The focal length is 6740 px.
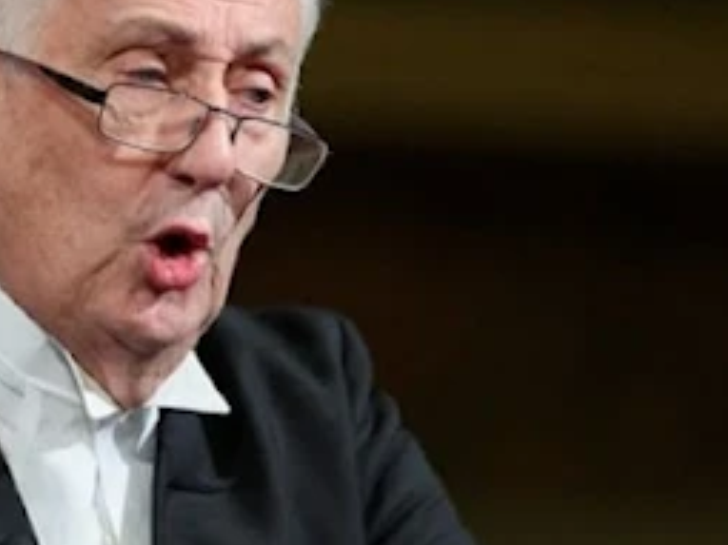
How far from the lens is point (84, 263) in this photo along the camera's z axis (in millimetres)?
5126

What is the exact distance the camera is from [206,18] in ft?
16.7

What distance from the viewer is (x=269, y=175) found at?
523 cm

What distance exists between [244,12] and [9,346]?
33 cm

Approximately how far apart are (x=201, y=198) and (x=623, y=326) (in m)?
4.42

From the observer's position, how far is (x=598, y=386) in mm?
9483

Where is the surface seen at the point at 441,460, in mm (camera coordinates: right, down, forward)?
(107, 261, 9327)

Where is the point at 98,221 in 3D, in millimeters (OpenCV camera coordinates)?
(-201, -39, 5102)

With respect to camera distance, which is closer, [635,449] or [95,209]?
[95,209]

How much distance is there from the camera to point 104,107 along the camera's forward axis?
16.6 feet

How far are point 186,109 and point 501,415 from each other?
14.2 feet

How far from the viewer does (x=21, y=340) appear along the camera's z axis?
521cm

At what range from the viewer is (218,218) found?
5133 millimetres

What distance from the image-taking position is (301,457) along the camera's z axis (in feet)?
18.1

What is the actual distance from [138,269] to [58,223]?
7 centimetres

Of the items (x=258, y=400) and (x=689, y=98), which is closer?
(x=258, y=400)

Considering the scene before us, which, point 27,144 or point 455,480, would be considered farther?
point 455,480

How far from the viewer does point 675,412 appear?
374 inches

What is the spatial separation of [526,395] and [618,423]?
144 millimetres

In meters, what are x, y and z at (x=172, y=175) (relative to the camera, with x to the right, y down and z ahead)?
(-0.14, -0.07, 5.09)

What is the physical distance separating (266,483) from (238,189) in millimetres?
342
